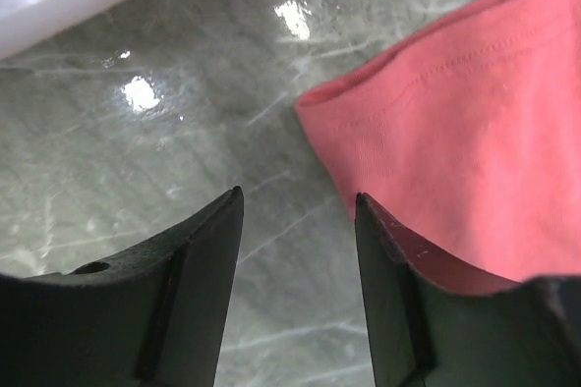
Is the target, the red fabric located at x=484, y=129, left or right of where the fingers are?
Should be right.
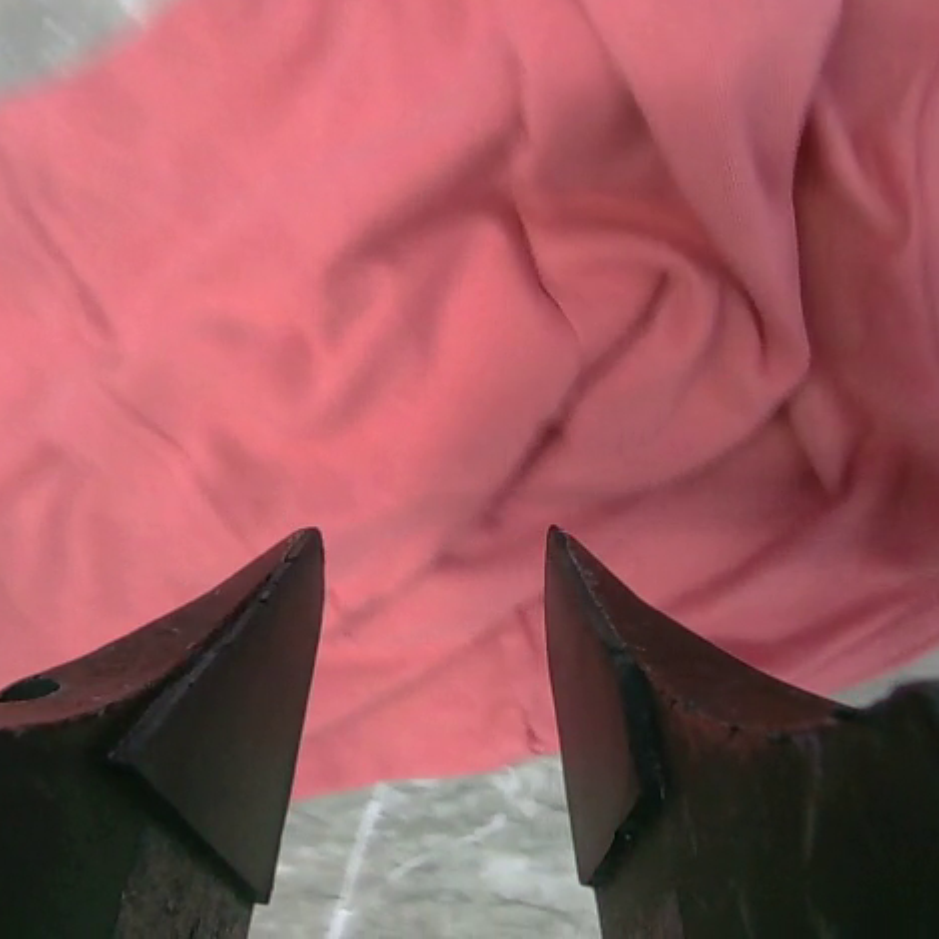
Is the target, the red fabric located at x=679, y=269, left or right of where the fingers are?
Should be right.
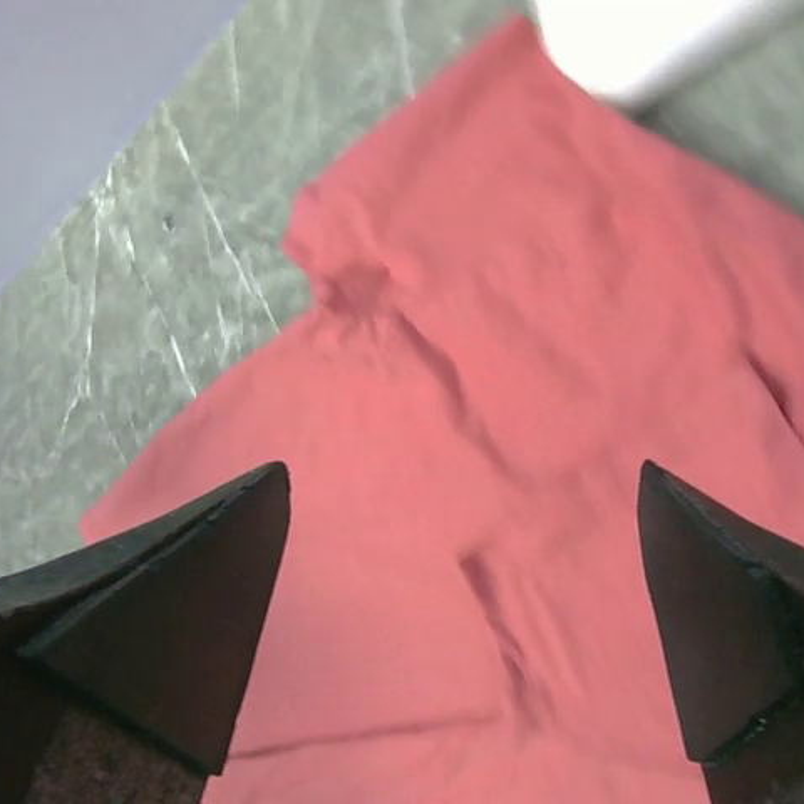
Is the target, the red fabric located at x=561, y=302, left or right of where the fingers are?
Should be right.
